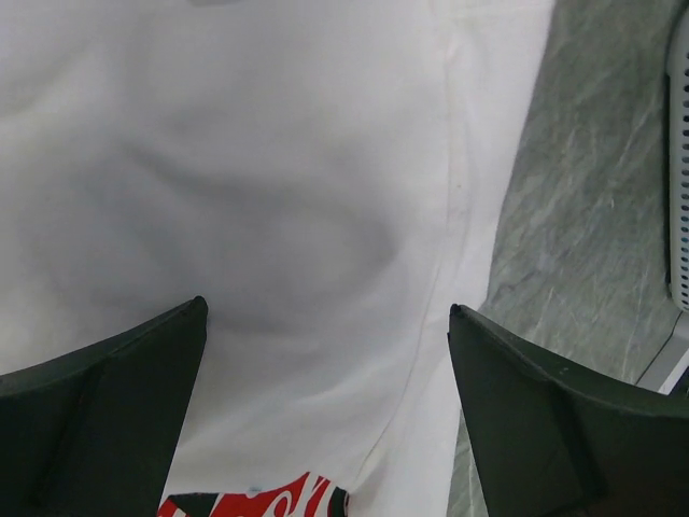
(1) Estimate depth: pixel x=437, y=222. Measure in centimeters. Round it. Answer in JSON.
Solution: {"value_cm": 21}
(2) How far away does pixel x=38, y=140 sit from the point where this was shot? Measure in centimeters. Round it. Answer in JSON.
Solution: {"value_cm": 12}
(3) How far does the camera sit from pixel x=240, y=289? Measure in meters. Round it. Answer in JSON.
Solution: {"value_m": 0.16}
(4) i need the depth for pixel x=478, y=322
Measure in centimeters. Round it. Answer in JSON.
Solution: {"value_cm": 12}
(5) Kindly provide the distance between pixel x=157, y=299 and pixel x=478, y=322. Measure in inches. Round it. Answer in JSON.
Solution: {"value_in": 4}
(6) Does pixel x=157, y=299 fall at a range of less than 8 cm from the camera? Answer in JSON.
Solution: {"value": false}
